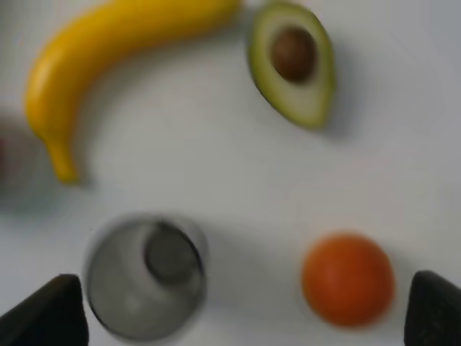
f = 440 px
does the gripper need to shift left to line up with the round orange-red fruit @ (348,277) no
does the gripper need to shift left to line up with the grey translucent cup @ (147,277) yes
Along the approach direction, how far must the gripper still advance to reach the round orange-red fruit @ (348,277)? Approx. 15.9 cm.
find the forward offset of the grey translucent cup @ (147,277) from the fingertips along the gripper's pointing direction The grey translucent cup @ (147,277) is 15.1 cm ahead.
